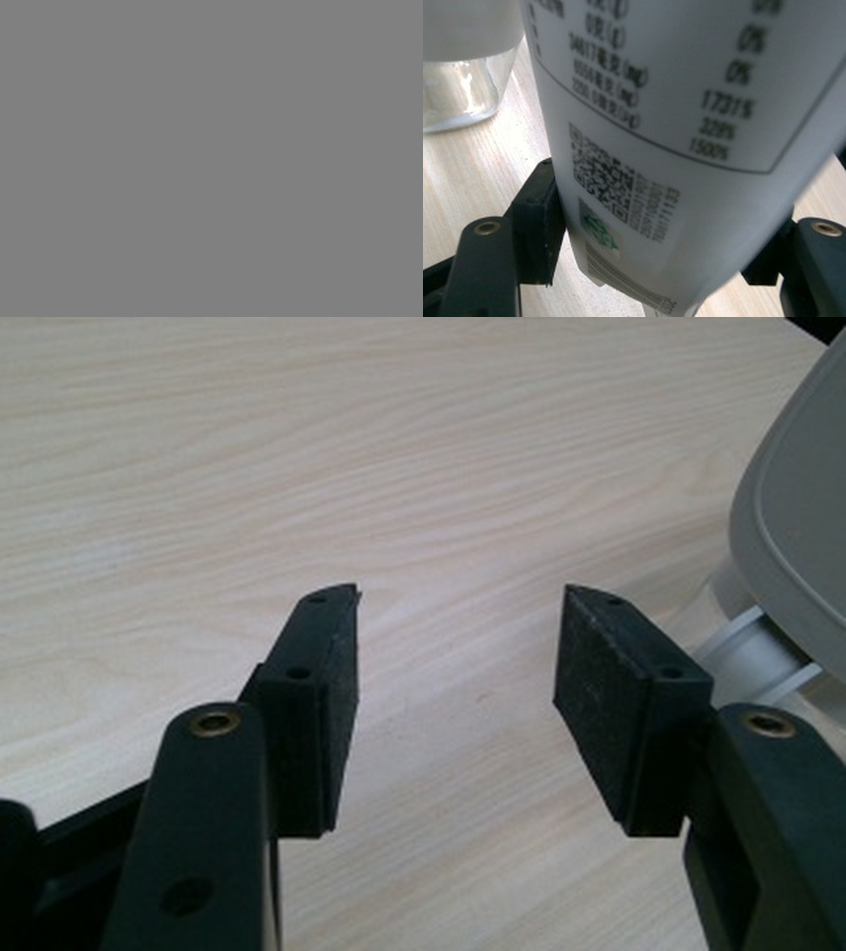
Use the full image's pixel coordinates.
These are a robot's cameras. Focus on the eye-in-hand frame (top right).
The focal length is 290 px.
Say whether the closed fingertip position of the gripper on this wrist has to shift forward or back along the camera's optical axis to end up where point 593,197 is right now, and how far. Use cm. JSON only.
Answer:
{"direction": "back", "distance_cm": 4.9}

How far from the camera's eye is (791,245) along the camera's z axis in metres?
0.074

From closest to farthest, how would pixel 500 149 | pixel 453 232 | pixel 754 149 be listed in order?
pixel 754 149
pixel 453 232
pixel 500 149

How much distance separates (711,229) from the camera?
0.188 feet

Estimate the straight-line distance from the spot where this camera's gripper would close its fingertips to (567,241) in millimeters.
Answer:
87

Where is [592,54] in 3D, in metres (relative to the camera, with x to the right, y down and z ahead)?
(-0.006, -0.015, 0.042)

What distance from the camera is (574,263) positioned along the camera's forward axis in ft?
0.572

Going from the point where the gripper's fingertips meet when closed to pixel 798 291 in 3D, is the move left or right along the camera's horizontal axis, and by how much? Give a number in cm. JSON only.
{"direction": "right", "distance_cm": 3.9}

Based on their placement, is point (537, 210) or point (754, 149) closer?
point (754, 149)

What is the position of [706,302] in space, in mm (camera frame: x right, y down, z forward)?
(52, 106, 215)

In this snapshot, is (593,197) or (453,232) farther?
(453,232)

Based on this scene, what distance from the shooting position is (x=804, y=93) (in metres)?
0.038

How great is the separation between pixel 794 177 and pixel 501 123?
178 mm

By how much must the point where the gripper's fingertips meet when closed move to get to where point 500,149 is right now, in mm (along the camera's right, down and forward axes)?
(-85, -12, 64)

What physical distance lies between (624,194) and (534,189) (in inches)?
1.20

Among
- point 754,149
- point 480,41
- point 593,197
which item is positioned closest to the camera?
point 754,149

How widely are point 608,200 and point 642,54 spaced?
0.108 feet

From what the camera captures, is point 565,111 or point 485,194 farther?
point 485,194

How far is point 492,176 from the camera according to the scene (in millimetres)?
168

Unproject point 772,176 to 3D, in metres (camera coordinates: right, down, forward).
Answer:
(0.022, 0.003, 0.047)

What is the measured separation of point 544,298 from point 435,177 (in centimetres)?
9.1

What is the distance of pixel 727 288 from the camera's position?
9.04 inches

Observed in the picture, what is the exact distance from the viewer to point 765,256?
7.9cm

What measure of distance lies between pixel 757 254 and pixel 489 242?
67mm

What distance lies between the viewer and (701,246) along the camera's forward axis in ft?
0.204

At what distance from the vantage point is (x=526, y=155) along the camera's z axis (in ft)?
0.605

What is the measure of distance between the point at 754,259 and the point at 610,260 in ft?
0.127
